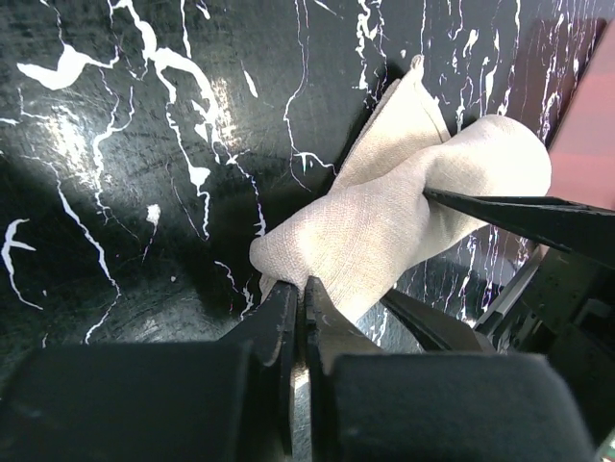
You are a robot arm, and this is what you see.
- What's the range from the camera to the napkin seen at <384, 221> (millimeters)? Leave out the unit.
= 171
- Determine whether the spot at pixel <335, 330> or the spot at pixel <268, 173> is closer to the camera.
= spot at pixel <335, 330>
- Give the depth of the spot at pixel <100, 443> relative to the camera. Measure in millimeters. Leave out the unit.
= 29
